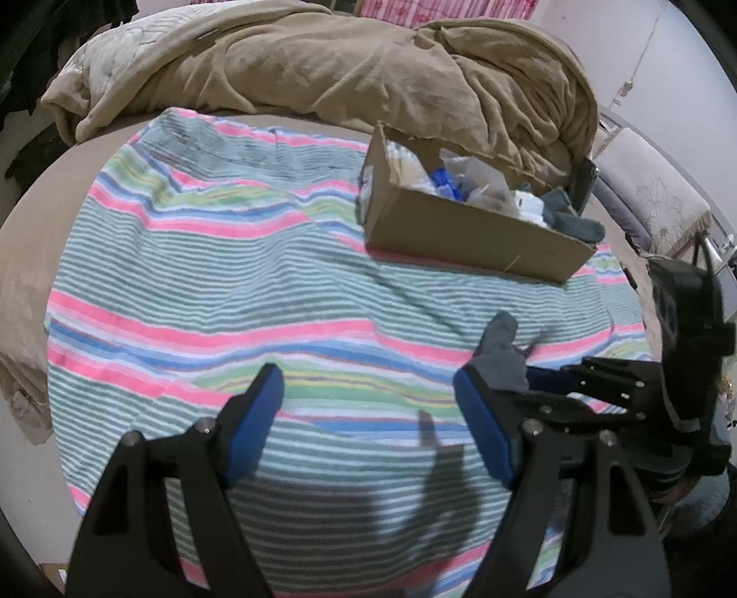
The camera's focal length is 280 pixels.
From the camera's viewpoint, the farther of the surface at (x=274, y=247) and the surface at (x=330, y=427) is the surface at (x=274, y=247).
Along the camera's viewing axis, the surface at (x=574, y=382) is 148 millimeters out.
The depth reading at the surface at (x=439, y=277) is 227 millimeters.
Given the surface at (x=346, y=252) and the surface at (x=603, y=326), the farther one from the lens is the surface at (x=603, y=326).
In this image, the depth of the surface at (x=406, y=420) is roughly 128 millimeters.
